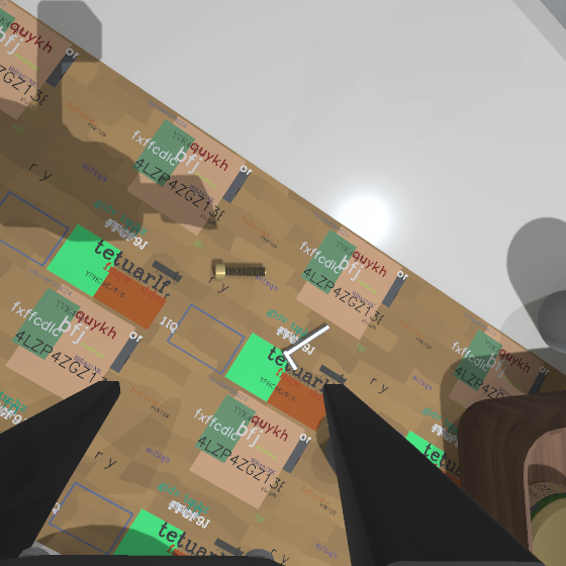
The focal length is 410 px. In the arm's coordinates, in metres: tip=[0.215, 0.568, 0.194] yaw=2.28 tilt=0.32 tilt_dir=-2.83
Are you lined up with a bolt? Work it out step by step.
Bolt: pixel (238, 271)
Spot straight below the gripper: (222, 339)
Error right in the image ~ 0.012 m
Error up in the image ~ 0.052 m
Image right, in the arm's axes = (cos(yaw), sin(yaw)) = (cos(2.28), sin(2.28)) = (-0.651, 0.759)
Image up, in the arm's axes = (-sin(yaw), cos(yaw)) = (-0.759, -0.651)
Move = error right * image right + error up * image up = 0.012 * (-0.651, 0.759) + 0.052 * (-0.759, -0.651) = (-0.047, -0.025) m
New position = tip + move = (0.215, 0.568) + (-0.047, -0.025) = (0.168, 0.543) m
Distance to move = sqrt((-0.047)**2 + (-0.025)**2) = 0.053 m
Lined up (within 0.02 m)? 0.053 >= 0.02, so no
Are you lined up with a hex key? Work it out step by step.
Hex key: pixel (301, 344)
Spot straight below the gripper: (222, 339)
Error right in the image ~ 0.062 m
Error up in the image ~ -0.003 m
Image right, in the arm's axes = (cos(yaw), sin(yaw)) = (cos(2.28), sin(2.28)) = (-0.651, 0.759)
Image up, in the arm's axes = (-sin(yaw), cos(yaw)) = (-0.759, -0.651)
Move = error right * image right + error up * image up = 0.062 * (-0.651, 0.759) + (-0.003) * (-0.759, -0.651) = (-0.038, 0.049) m
New position = tip + move = (0.215, 0.568) + (-0.038, 0.049) = (0.177, 0.617) m
Distance to move = sqrt((-0.038)**2 + 0.049**2) = 0.062 m
Lined up (within 0.02 m)? 0.062 >= 0.02, so no
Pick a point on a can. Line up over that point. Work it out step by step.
Can: pixel (548, 522)
Spot straight below the gripper: (222, 339)
Error right in the image ~ 0.247 m
Error up in the image ~ -0.133 m
Image right, in the arm's axes = (cos(yaw), sin(yaw)) = (cos(2.28), sin(2.28)) = (-0.651, 0.759)
Image up, in the arm's axes = (-sin(yaw), cos(yaw)) = (-0.759, -0.651)
Move = error right * image right + error up * image up = 0.247 * (-0.651, 0.759) + (-0.133) * (-0.759, -0.651) = (-0.060, 0.274) m
New position = tip + move = (0.215, 0.568) + (-0.060, 0.274) = (0.155, 0.842) m
Distance to move = sqrt((-0.060)**2 + 0.274**2) = 0.280 m
Lined up before moving (within 0.02 m)? 0.280 >= 0.02, so no
